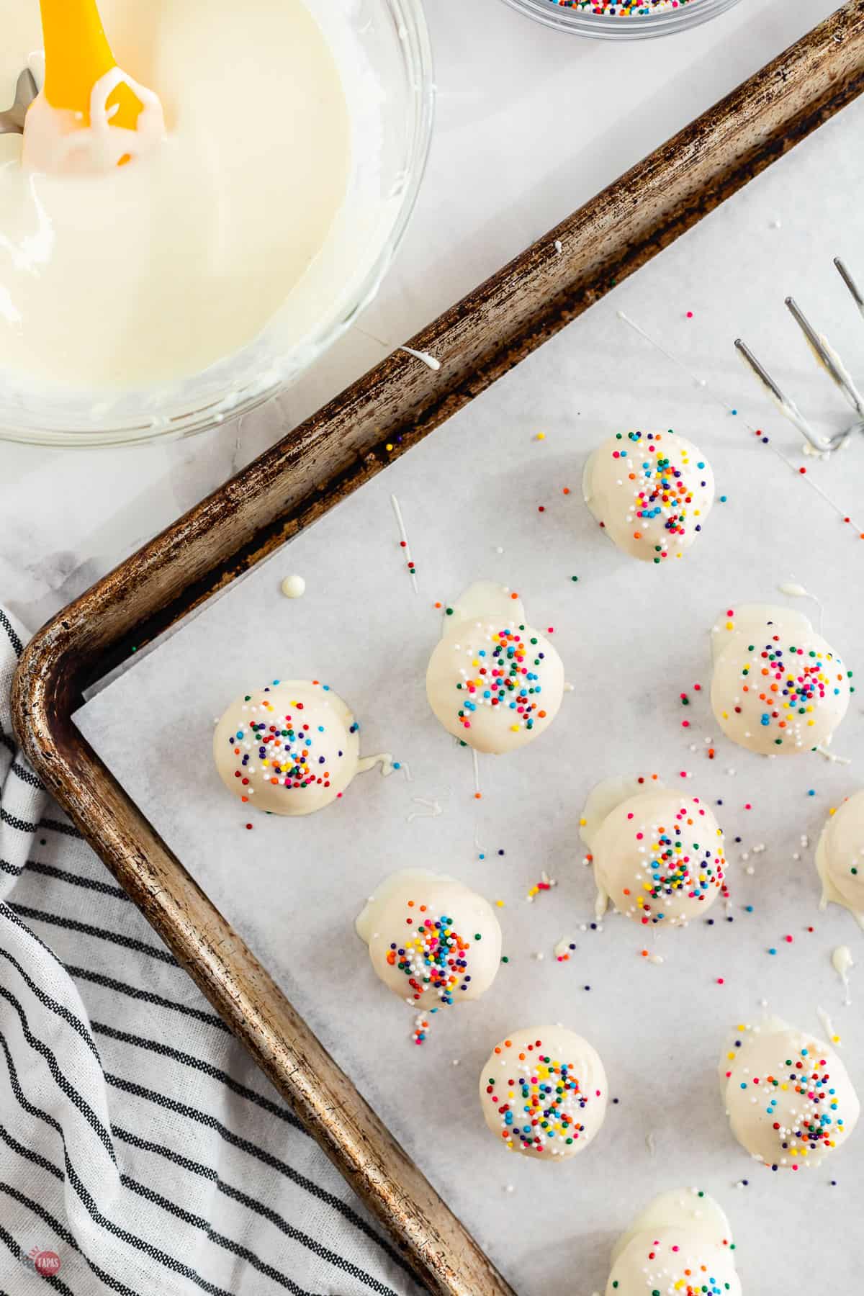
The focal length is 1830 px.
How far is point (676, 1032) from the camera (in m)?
0.45
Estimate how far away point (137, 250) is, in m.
0.40
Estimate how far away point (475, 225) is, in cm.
44.3
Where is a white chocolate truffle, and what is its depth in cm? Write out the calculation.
Pixel: (494, 673)
Opposite edges: (478, 582), (507, 751)
Size in pixels = sqrt((507 - 478)^2 + (751 - 582)^2) = 171 px
Real size ≈ 4.1 cm
Distance = focal length * real size / size in pixels = 1830 * 4.1 / 171 = 43.9 cm
